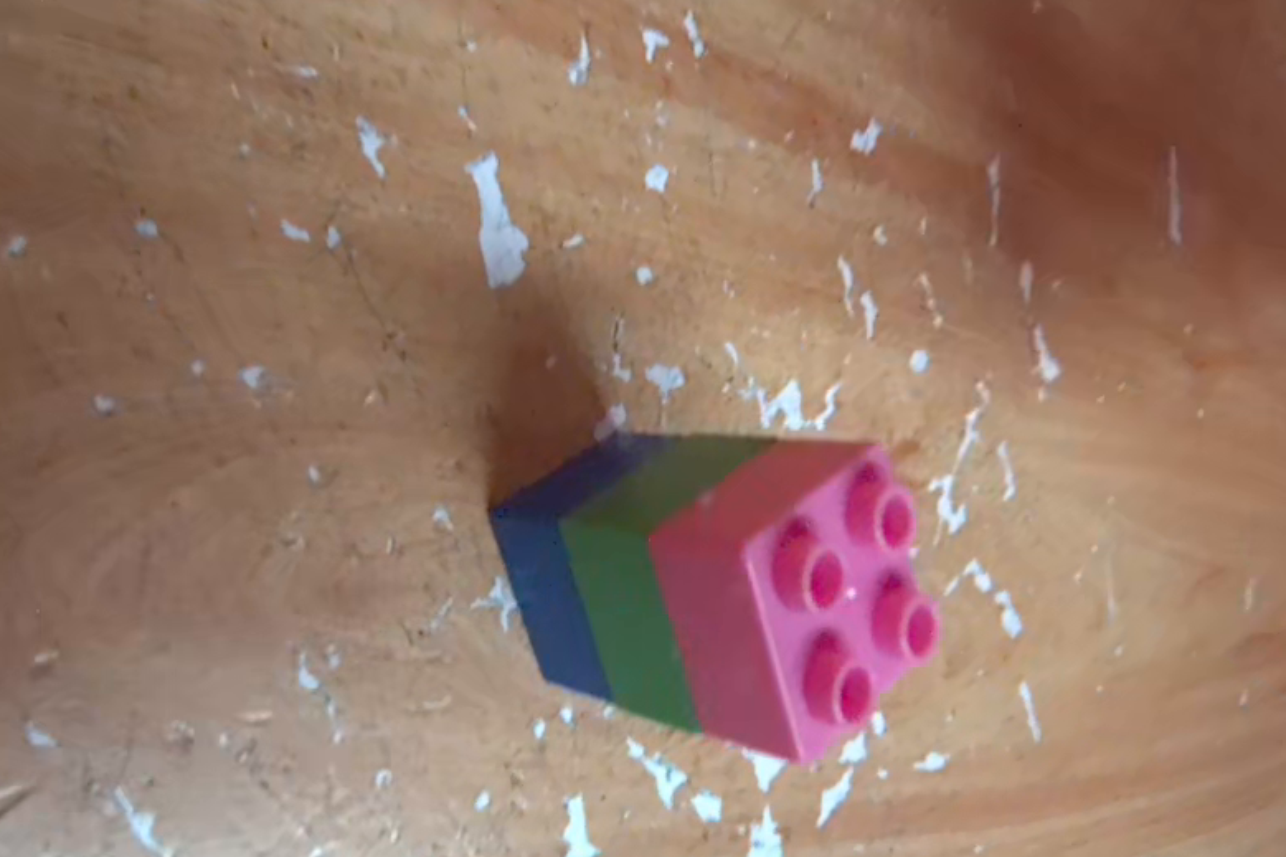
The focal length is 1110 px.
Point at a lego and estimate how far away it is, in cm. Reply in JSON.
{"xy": [799, 608], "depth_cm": 14.0}
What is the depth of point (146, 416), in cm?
14.7
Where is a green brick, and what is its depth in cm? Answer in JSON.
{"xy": [613, 525], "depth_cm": 15.9}
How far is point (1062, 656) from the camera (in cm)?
30.6
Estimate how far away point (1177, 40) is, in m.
0.339
